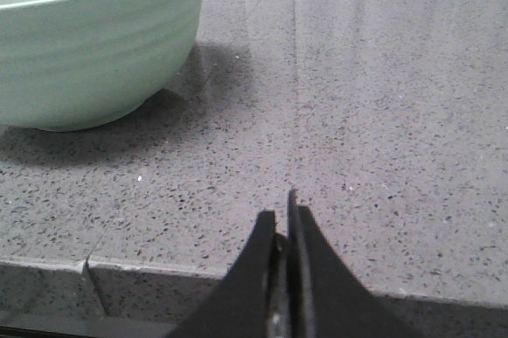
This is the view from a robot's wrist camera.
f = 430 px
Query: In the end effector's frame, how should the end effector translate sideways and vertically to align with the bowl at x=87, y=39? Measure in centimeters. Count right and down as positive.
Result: [-9.6, -3.5]
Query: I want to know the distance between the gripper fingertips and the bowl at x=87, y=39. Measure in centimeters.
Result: 15.4
